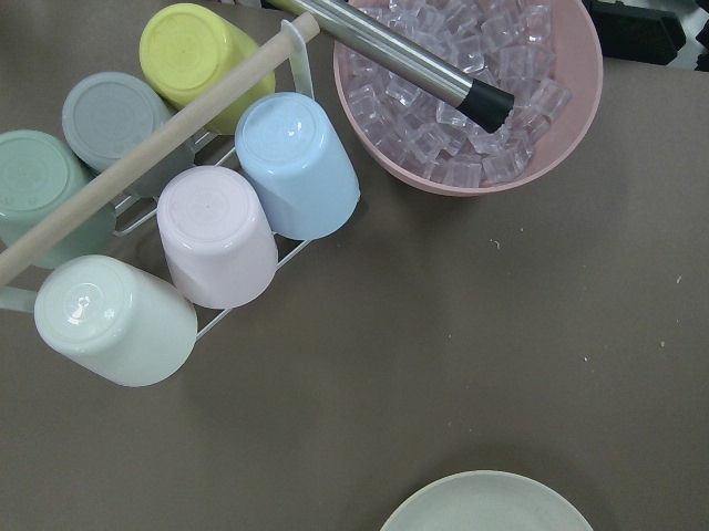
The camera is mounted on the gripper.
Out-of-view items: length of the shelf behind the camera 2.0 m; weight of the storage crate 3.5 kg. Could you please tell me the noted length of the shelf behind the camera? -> The shelf behind the camera is noted as 2.0 m long.
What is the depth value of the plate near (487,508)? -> 16.6 inches.
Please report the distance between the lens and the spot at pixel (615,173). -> Roughly 18.4 inches from the viewpoint.
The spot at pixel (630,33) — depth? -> It's roughly 18.2 inches from the lens.
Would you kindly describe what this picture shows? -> Six pastel cups sit upside down on a rack with a wooden handle, near a pink bowl of clear cubes with a metal-and-black utensil over it, and a pale round dish is partly visible at the bottom of a grey-brown surface.
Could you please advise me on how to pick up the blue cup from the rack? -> Grip it gently around its sides and lift it clear of the rack without knocking the cups beside it.
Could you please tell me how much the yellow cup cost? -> Sorry, I can't tell from the photo.
